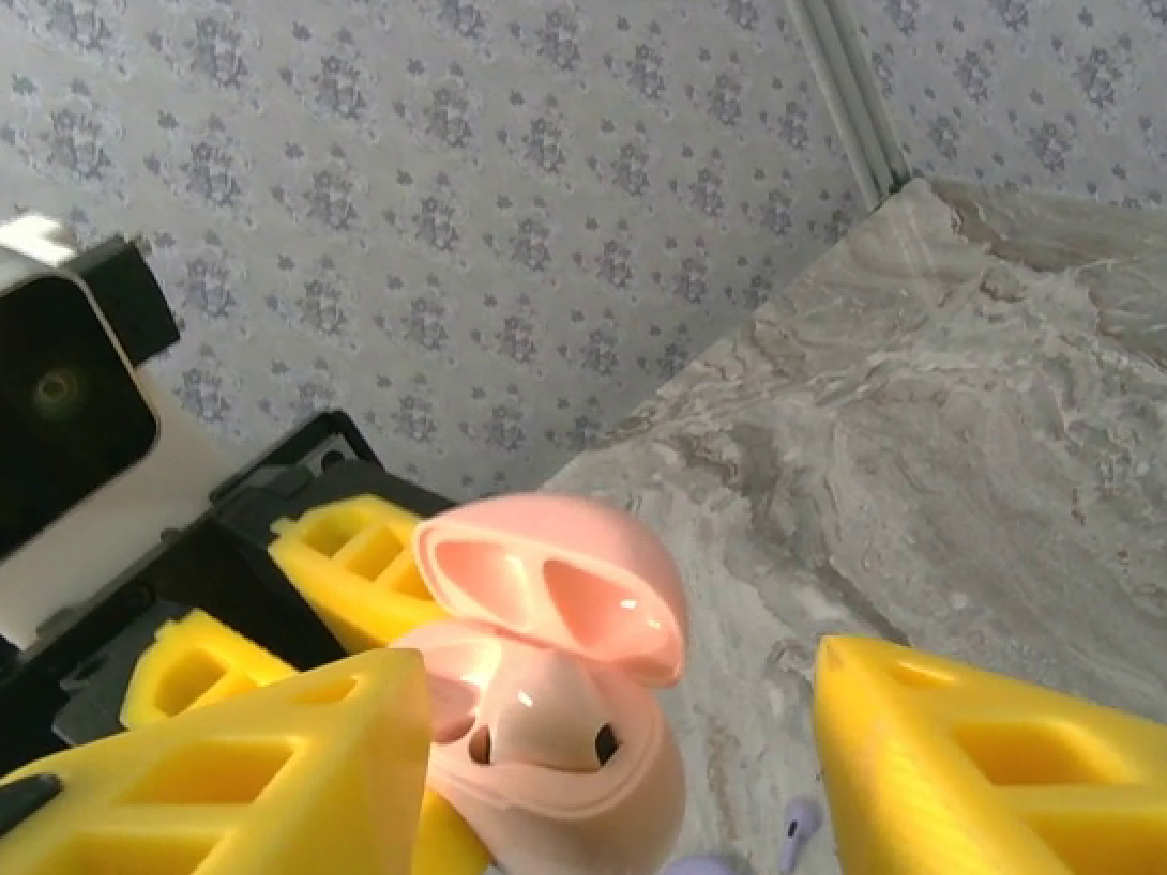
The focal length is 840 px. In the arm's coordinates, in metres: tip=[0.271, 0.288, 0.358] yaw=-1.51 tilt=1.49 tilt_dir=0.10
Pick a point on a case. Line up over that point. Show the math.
Case: pixel (557, 760)
Where the gripper would land: (662, 734)
Error right in the image ~ -0.011 m
Error up in the image ~ -0.002 m
Image right, in the arm's axes = (cos(yaw), sin(yaw)) = (cos(-1.51), sin(-1.51)) = (0.061, -0.998)
Image up, in the arm's axes = (-sin(yaw), cos(yaw)) = (0.998, 0.061)
Move = error right * image right + error up * image up = -0.011 * (0.061, -0.998) + (-0.002) * (0.998, 0.061) = (-0.003, 0.011) m
New position = tip + move = (0.271, 0.288) + (-0.003, 0.011) = (0.268, 0.299) m
Distance to move = sqrt((-0.003)**2 + 0.011**2) = 0.011 m
Already lined up (within 0.02 m)? 0.011 < 0.02, so yes
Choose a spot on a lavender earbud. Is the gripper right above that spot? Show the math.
Lavender earbud: pixel (801, 814)
Where the gripper would land: (662, 734)
Error right in the image ~ -0.066 m (measured parallel to the ground, though from here the point appears right of the landing spot)
Error up in the image ~ 0.177 m (measured parallel to the ground, though from here the point appears below the landing spot)
Image right, in the arm's axes = (cos(yaw), sin(yaw)) = (cos(-1.51), sin(-1.51)) = (0.061, -0.998)
Image up, in the arm's axes = (-sin(yaw), cos(yaw)) = (0.998, 0.061)
Move = error right * image right + error up * image up = -0.066 * (0.061, -0.998) + 0.177 * (0.998, 0.061) = (0.173, 0.077) m
New position = tip + move = (0.271, 0.288) + (0.173, 0.077) = (0.444, 0.365) m
Distance to move = sqrt(0.173**2 + 0.077**2) = 0.189 m
Lined up (within 0.02 m)? 0.189 >= 0.02, so no
